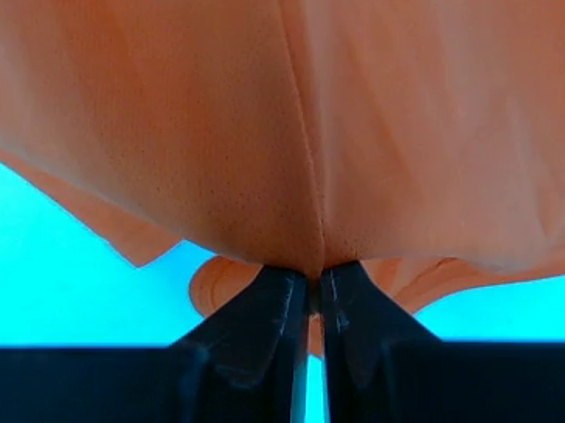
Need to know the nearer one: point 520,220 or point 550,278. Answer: point 520,220
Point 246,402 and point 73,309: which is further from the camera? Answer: point 73,309
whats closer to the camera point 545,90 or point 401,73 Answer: point 401,73
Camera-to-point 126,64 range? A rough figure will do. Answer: around 18 cm
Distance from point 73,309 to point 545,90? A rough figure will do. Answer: around 23 cm
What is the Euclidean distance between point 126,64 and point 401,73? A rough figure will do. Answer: around 9 cm
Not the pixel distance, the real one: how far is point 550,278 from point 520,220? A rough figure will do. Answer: around 8 cm
